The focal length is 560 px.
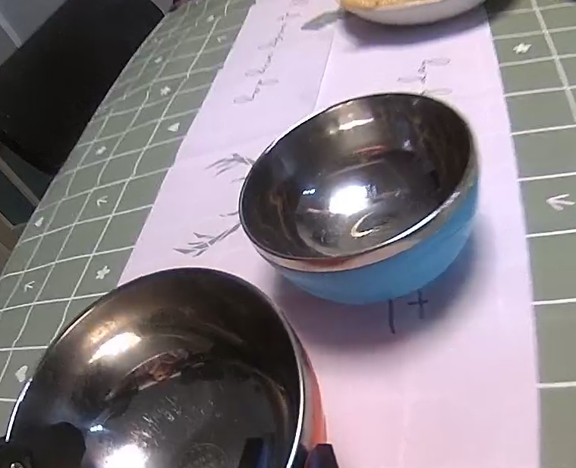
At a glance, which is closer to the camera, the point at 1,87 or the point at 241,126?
the point at 241,126

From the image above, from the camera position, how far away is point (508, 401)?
0.24 m

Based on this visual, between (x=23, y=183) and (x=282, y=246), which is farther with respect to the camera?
(x=23, y=183)

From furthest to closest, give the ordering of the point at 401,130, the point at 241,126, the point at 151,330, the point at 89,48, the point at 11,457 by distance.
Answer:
1. the point at 89,48
2. the point at 241,126
3. the point at 401,130
4. the point at 151,330
5. the point at 11,457

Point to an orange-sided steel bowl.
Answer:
(178, 387)

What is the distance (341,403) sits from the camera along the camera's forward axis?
276 millimetres

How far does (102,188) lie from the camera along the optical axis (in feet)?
1.80

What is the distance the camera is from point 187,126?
0.56m

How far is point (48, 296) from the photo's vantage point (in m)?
0.46

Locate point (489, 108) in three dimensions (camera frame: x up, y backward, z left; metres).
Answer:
(0.094, -0.390, -0.145)

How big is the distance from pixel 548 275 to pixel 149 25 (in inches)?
32.00

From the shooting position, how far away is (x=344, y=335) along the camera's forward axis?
1.003 ft

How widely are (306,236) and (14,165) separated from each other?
1.63 m

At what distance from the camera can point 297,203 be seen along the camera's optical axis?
0.32 meters

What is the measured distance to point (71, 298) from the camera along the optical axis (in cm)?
44.1

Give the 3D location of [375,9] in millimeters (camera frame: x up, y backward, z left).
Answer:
(205, -483, -77)

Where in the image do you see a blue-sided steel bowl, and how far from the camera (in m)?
[360,196], 0.319 m

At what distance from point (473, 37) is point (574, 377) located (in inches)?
13.23

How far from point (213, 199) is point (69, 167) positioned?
0.26m
